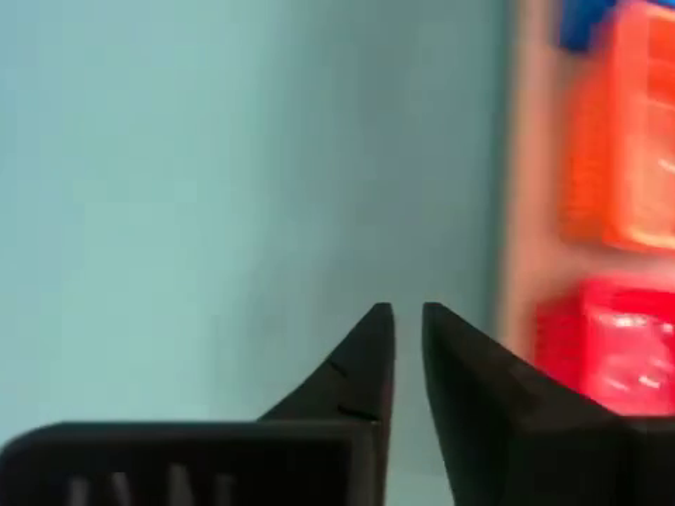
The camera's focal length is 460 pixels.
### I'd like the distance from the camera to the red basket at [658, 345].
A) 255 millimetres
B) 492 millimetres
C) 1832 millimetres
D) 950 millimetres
A)

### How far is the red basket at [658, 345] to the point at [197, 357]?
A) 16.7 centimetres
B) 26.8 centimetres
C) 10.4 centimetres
B)

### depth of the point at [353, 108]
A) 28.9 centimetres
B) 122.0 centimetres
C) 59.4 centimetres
A)

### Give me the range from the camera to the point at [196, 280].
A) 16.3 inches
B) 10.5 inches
B)

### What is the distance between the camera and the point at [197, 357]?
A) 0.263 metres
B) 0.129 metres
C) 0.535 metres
A)

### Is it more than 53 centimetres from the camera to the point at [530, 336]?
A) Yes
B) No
B)

